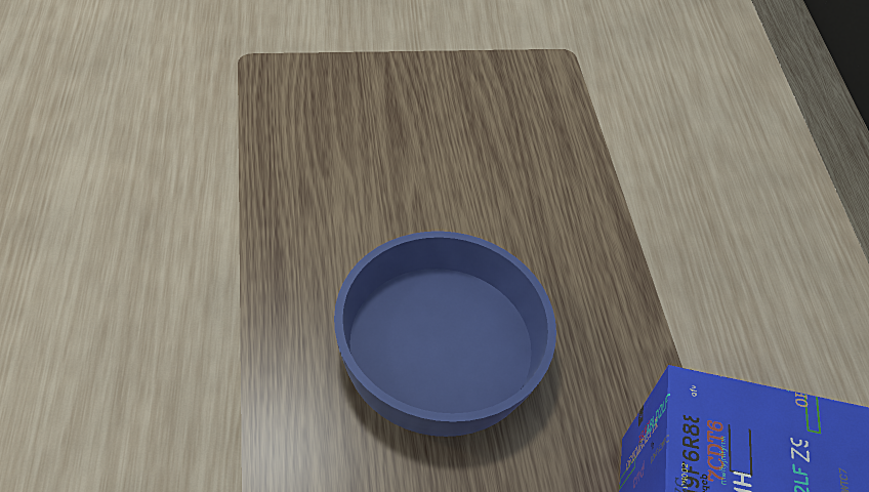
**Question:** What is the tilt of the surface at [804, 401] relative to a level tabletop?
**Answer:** about 0°

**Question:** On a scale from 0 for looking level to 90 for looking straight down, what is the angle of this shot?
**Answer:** about 53°

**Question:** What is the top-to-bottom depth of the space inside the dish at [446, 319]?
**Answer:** about 2.5 centimetres

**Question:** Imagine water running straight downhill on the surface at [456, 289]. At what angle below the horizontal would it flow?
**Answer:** about 0°

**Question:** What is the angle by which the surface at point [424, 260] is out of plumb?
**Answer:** about 12°

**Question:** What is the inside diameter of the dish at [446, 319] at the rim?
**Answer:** about 11.0 centimetres

